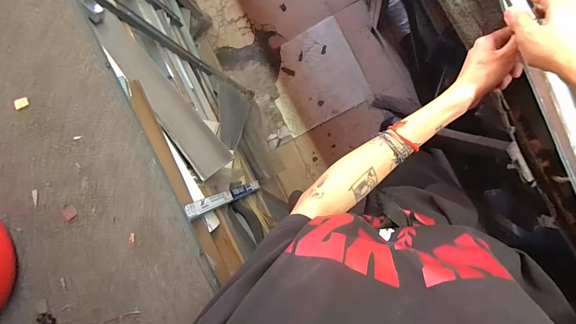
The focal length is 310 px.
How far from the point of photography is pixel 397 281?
0.827 feet

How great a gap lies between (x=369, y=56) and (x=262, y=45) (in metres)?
0.474

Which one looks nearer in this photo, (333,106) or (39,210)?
(39,210)

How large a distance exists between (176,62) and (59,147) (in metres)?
0.461

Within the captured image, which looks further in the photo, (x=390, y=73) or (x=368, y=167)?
(x=390, y=73)

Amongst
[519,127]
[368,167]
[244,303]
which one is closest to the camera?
[244,303]

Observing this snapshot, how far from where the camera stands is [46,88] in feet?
1.376

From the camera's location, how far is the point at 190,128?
0.605 m

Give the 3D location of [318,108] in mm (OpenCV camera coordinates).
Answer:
(132, -232, 1350)

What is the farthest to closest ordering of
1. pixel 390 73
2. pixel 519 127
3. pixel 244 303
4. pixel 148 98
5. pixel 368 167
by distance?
pixel 390 73
pixel 148 98
pixel 519 127
pixel 368 167
pixel 244 303

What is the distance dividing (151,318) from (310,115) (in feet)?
3.487

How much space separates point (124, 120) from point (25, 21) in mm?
203

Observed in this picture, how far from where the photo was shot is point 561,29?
0.927 feet

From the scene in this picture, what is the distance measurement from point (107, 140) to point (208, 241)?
0.806 feet

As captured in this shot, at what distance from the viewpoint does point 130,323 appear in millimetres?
415

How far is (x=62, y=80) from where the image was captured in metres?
0.413

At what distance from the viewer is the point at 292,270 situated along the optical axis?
25.9 cm

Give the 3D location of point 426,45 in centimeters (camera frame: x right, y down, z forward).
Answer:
(39.7, -33.4, 88.3)

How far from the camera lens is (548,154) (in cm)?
40.9

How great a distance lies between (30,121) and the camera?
1.393 ft

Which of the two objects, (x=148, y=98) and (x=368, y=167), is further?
(x=148, y=98)

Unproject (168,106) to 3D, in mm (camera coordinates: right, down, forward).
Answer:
(-234, -109, 600)

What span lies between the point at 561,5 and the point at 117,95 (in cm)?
49.9
